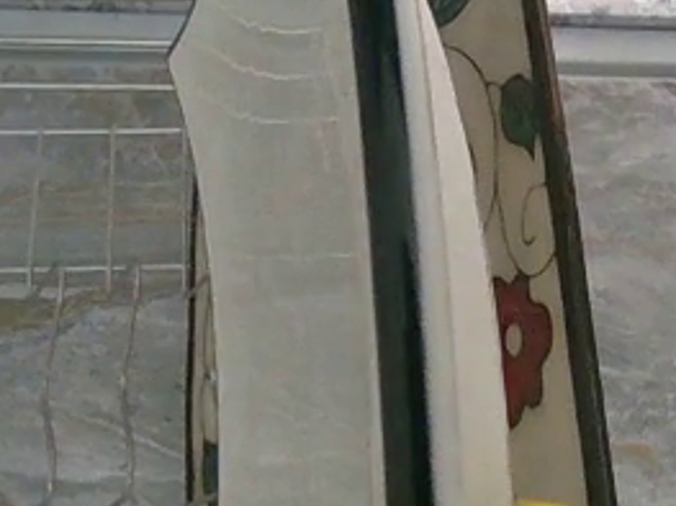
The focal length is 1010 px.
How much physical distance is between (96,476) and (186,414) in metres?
0.042

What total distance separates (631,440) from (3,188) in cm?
29.6

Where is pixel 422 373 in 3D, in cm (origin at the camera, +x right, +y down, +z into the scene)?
(0.5, 0.7, 6.3)

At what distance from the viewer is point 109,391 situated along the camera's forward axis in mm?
427

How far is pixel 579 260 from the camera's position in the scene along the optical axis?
8.90 inches

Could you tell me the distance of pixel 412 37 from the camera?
6.7 centimetres

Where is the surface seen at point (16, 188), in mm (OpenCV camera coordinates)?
(-139, -29, 452)

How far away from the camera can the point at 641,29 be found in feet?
1.690

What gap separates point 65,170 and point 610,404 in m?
0.263

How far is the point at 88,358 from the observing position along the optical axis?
43.1cm

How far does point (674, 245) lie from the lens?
468 millimetres

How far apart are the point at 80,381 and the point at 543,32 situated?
26.3cm

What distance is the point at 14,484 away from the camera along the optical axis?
41.3cm

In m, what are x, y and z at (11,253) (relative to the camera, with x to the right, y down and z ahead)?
(-0.138, -0.001, 0.443)

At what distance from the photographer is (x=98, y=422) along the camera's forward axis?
0.423 m

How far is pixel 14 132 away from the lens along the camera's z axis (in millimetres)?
460
